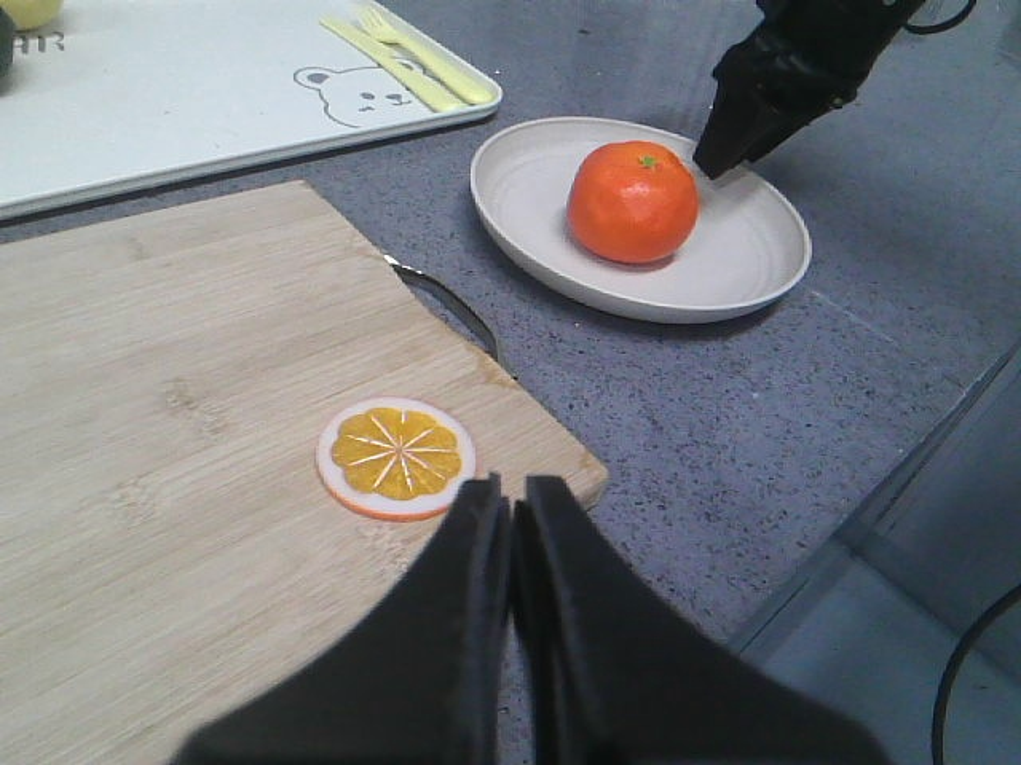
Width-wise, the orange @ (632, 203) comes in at 0.07 metres.
